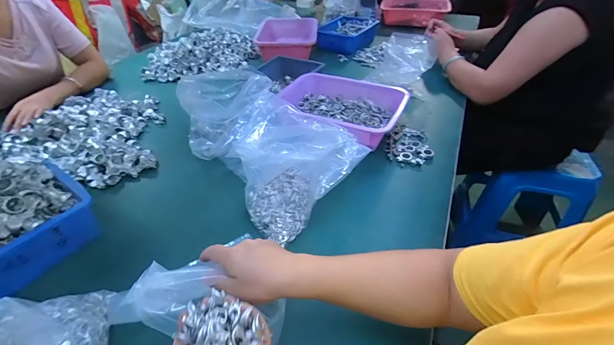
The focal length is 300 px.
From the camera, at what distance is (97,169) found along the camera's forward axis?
65.9cm

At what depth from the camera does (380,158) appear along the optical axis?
0.67m

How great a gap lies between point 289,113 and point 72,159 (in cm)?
47.6

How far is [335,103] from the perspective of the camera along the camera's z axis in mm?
817

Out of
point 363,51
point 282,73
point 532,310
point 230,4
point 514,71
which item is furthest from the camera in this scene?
point 230,4

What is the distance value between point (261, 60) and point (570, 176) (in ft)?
3.68

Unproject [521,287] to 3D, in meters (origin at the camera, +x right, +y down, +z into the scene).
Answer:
(0.171, 0.092, 0.243)

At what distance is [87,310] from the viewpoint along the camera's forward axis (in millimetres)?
392

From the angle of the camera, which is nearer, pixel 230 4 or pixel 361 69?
pixel 361 69

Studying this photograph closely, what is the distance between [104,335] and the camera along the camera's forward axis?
0.39 meters

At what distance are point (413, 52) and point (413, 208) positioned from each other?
0.47 meters

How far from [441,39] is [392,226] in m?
0.64

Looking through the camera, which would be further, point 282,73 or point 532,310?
point 282,73

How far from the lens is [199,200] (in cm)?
59.7

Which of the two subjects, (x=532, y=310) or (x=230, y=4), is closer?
(x=532, y=310)

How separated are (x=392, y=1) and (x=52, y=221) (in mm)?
1320

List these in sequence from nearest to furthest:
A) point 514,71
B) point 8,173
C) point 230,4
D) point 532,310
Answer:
point 532,310 → point 8,173 → point 514,71 → point 230,4

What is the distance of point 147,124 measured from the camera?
819 mm

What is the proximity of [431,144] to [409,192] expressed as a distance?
0.17 meters

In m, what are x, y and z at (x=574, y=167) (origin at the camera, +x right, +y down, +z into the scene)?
(0.837, -0.016, 0.953)

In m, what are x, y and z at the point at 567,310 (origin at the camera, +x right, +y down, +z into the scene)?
(0.162, 0.086, 0.189)

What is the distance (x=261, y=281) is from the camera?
0.34m

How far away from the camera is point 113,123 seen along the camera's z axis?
0.79 m
